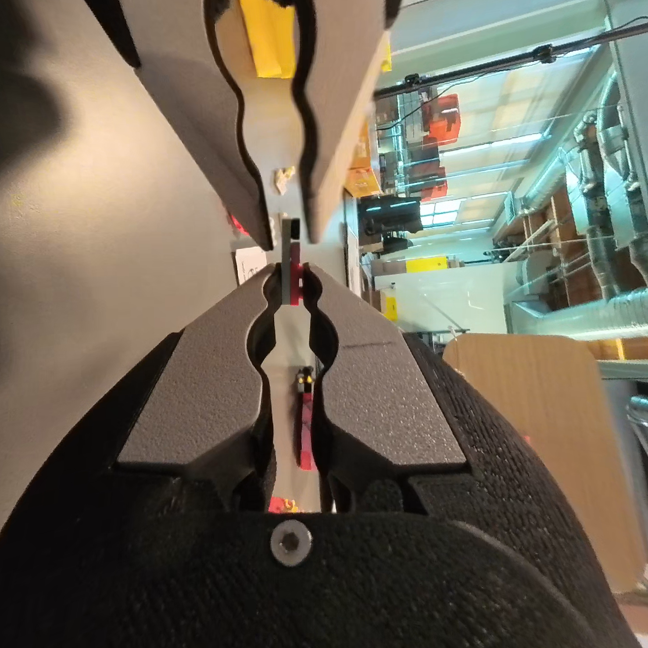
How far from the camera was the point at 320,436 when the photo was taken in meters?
0.079

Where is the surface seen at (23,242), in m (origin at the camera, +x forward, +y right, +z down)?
(0.094, -0.088, -0.024)

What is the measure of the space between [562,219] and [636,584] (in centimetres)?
583.0

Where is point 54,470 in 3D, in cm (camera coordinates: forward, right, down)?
(6.2, -4.9, 2.6)

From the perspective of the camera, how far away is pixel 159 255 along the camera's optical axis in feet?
0.494

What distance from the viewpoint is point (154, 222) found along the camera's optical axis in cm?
14.7

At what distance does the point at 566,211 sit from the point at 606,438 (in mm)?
5730

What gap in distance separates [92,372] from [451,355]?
0.552 metres

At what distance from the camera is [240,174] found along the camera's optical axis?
9.9 cm

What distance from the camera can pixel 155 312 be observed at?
14.7 centimetres

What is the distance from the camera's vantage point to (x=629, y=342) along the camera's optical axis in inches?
162.23

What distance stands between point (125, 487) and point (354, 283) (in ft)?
2.038

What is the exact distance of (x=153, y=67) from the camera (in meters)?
0.080

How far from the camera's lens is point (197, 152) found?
0.320 ft

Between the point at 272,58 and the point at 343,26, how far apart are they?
0.212m

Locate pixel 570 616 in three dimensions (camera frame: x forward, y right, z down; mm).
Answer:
(51, 31, 37)

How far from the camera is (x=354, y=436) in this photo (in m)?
0.071

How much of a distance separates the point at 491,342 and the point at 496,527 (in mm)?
592
